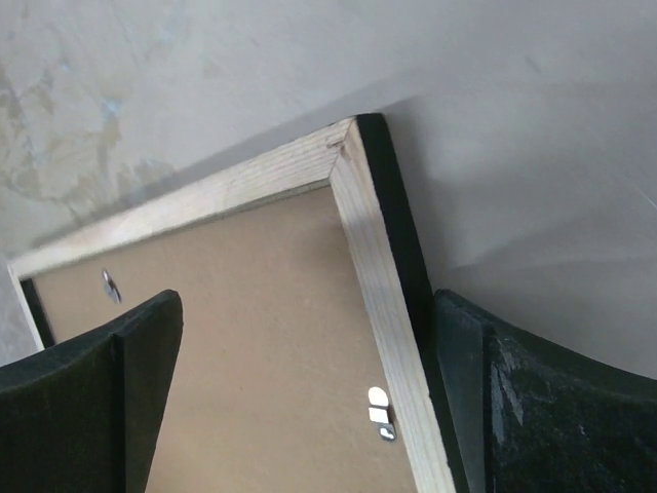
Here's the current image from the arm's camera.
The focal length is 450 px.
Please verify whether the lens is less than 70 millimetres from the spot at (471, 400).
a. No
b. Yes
a.
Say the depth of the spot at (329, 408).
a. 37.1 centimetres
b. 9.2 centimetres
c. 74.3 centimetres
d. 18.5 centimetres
d.
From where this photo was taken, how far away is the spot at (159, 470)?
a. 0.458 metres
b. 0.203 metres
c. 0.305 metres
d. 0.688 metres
c.
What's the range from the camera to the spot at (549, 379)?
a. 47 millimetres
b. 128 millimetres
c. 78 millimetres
c.
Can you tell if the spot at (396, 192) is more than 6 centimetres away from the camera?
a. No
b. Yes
b.
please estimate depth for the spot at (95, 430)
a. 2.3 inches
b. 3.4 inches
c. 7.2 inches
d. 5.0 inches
b.
